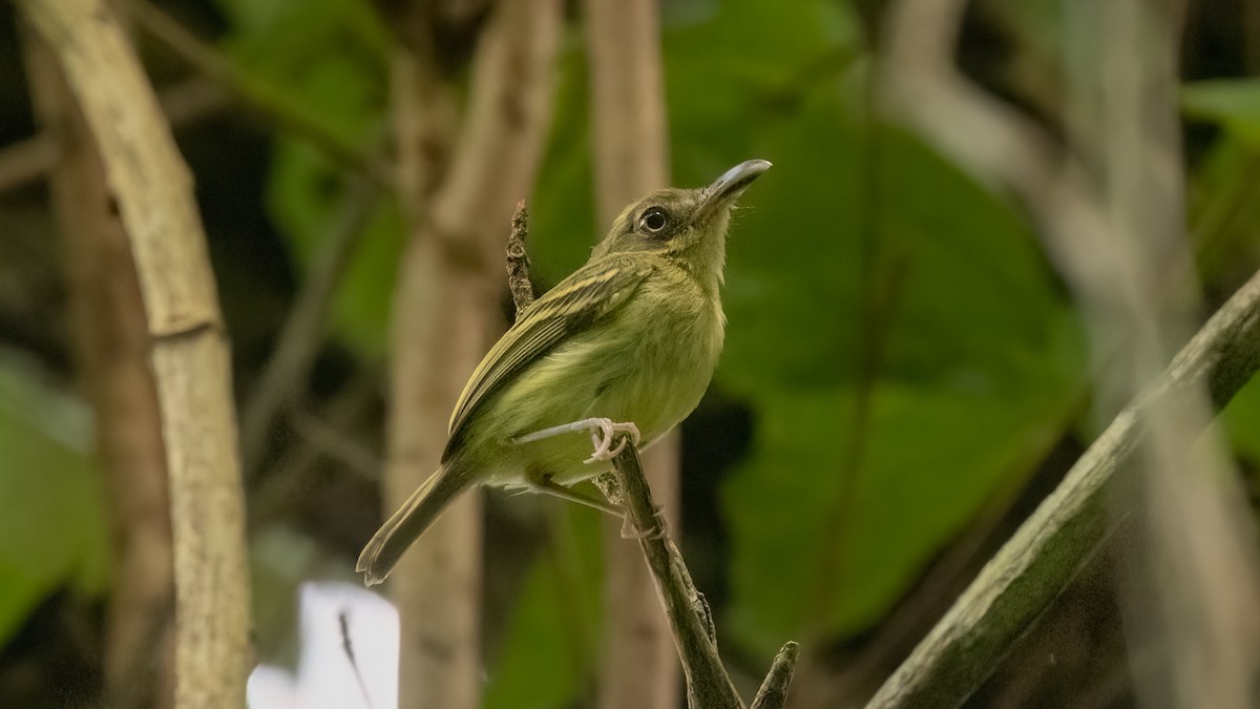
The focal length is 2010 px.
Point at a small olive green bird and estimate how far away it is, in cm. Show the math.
Pixel: (588, 361)
Endpoints: (370, 584), (767, 164)
Size in pixels = √((767 − 370)² + (584 − 164)²) = 578 px
Real size ≈ 11.3 cm
Depth = focal length × real size ÷ size in pixels = 2010 × 11.3 ÷ 578 = 39.3 cm
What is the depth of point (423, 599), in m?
0.430
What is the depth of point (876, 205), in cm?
55.3
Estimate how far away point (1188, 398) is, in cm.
36.3
